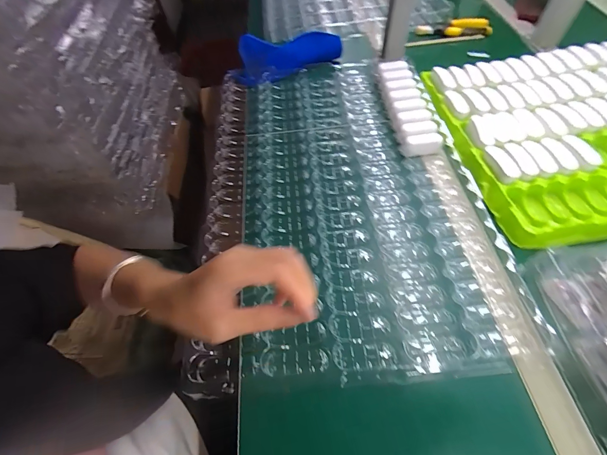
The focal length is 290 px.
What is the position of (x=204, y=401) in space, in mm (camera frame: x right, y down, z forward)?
(-130, 229, 384)

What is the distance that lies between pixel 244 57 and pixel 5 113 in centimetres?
47.3

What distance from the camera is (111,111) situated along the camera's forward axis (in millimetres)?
691

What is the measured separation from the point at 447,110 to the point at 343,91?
19.8cm

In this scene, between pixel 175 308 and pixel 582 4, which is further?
pixel 582 4

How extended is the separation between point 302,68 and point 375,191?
331mm

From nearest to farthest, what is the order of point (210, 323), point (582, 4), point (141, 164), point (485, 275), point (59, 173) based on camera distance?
point (210, 323) < point (485, 275) < point (582, 4) < point (59, 173) < point (141, 164)

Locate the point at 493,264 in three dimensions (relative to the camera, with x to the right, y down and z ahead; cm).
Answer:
(24.3, 4.7, 36.8)

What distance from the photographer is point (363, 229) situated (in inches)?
16.40

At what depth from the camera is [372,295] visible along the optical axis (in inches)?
14.24

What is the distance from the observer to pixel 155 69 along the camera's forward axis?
0.939 m

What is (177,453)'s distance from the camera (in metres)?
0.344

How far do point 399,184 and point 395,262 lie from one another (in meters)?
0.137

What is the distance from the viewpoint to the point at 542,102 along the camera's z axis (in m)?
0.493

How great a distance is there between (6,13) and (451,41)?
85.9cm

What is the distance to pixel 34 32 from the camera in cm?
50.4

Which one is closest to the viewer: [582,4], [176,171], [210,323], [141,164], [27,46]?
[210,323]

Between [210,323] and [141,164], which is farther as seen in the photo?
[141,164]

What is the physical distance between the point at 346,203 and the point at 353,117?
0.641ft

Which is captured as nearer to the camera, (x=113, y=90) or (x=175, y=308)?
(x=175, y=308)

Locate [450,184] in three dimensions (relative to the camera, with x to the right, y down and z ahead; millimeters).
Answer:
(227, -67, 442)

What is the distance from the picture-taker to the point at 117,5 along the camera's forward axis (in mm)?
753

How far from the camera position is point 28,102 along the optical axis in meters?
0.554
